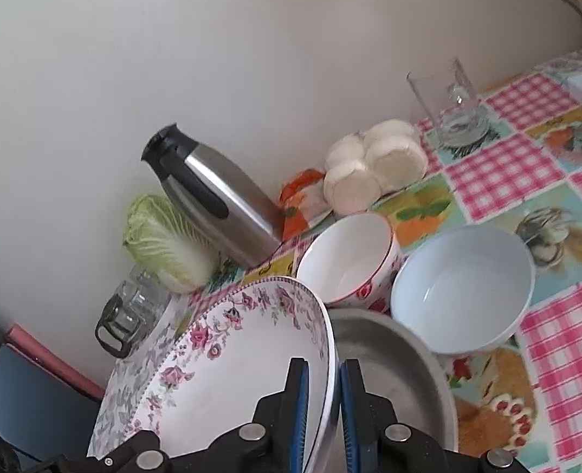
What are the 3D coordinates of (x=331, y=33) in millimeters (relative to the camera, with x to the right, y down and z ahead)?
(62, -360, 504)

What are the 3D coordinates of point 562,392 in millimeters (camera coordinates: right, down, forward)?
(186, 101, 153)

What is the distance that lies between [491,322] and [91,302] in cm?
116.9

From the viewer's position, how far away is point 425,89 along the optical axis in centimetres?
38.8

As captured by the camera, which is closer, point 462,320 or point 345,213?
point 462,320

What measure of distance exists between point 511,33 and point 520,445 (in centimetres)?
64.6

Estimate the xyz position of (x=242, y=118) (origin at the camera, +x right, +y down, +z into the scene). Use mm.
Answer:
(-96, -230, 619)

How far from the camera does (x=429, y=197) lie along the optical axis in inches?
15.14

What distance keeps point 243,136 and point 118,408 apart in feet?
2.074

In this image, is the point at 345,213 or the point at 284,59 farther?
the point at 284,59

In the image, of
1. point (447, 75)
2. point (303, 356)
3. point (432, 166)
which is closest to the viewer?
point (303, 356)

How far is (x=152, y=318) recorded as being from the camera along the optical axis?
70.1 cm

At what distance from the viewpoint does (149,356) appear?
634mm

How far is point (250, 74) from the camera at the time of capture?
0.565 metres

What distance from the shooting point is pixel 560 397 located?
0.496 ft

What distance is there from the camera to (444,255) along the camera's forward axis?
10.36 inches

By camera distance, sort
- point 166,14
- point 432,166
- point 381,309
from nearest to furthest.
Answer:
1. point 381,309
2. point 432,166
3. point 166,14

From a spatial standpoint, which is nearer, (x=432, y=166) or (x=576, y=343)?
(x=576, y=343)

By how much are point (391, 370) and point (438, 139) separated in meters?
0.383

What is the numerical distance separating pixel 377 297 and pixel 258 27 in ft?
1.649

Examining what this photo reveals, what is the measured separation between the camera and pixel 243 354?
20.0 cm

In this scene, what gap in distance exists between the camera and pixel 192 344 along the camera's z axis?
8.79 inches

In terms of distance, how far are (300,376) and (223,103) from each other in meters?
0.598
